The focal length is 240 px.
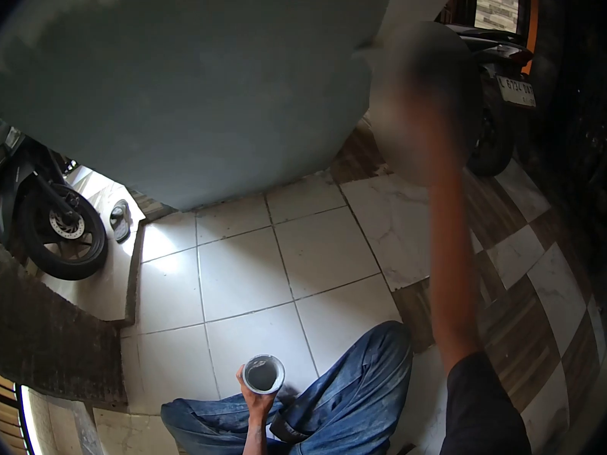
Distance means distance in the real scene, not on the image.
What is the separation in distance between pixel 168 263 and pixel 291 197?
0.562 m

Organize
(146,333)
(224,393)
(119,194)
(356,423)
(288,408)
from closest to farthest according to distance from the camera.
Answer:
(356,423)
(288,408)
(224,393)
(146,333)
(119,194)

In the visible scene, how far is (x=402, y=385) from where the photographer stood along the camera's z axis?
0.390m

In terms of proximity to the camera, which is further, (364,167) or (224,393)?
(364,167)

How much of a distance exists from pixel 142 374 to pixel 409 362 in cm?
82.9

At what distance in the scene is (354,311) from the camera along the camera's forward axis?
67.0 cm

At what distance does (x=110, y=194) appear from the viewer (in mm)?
1031

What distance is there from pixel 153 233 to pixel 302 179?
28.08 inches

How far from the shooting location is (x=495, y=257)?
0.741 meters

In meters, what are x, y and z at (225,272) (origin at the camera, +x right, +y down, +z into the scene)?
(-0.269, 0.156, 0.765)

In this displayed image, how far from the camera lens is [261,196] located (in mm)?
939

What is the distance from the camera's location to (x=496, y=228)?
81.0cm

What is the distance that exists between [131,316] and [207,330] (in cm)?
32.9

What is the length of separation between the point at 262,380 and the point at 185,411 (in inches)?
9.57

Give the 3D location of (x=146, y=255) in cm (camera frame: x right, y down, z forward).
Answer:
(-65.9, 11.6, 82.1)

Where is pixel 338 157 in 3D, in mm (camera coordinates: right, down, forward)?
(166, -327, 1050)

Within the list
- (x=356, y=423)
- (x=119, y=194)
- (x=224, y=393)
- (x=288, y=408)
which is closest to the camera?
(x=356, y=423)

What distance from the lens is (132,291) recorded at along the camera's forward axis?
700 mm

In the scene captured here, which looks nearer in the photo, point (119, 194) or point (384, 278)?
point (384, 278)

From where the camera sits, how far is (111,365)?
19.97 inches

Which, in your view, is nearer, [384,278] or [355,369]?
[355,369]

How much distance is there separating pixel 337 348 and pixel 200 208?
759 mm

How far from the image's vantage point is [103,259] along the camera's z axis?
2.356 ft
